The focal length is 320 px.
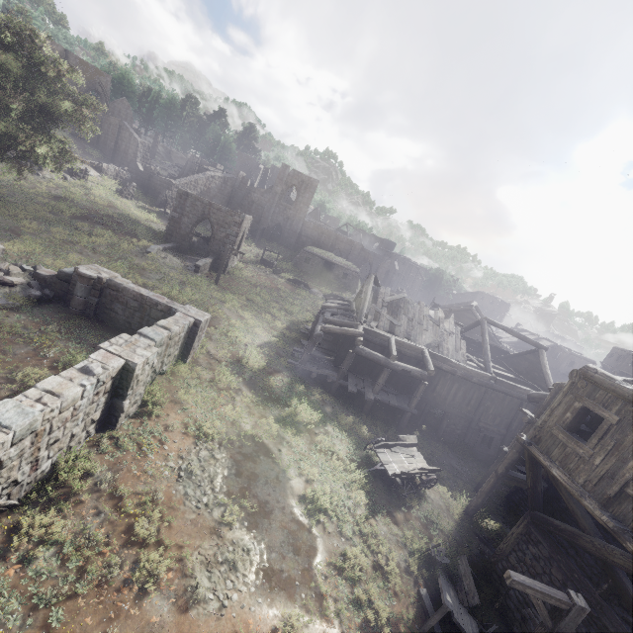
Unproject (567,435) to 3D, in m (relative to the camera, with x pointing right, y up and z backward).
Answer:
(7.40, -3.52, -9.34)

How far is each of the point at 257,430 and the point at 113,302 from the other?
29.0 feet

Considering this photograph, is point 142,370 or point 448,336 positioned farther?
point 448,336

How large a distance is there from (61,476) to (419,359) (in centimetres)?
1802

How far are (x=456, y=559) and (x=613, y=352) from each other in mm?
53021

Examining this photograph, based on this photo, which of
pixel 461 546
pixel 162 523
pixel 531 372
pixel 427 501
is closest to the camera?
pixel 162 523

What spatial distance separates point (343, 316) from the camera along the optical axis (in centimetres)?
2262

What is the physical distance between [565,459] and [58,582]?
12.8 metres

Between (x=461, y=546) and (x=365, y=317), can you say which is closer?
(x=461, y=546)

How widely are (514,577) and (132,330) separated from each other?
623 inches

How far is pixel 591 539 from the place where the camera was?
857 cm

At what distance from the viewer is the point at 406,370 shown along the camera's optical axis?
721 inches

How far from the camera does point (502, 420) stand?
20719 millimetres

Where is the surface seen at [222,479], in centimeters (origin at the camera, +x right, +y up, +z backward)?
(-311, -535, -1041)

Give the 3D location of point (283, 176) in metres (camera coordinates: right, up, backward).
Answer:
(-4.86, 20.55, -46.47)

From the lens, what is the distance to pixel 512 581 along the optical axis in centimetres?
611

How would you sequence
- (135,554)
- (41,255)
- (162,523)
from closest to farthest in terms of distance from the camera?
(135,554), (162,523), (41,255)

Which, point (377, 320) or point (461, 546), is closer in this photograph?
point (461, 546)

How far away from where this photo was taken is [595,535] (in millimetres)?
8641

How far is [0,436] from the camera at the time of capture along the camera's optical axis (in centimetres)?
586

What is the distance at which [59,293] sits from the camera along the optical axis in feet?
47.4

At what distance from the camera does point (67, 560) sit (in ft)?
22.3

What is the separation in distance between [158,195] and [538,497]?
45.7 metres
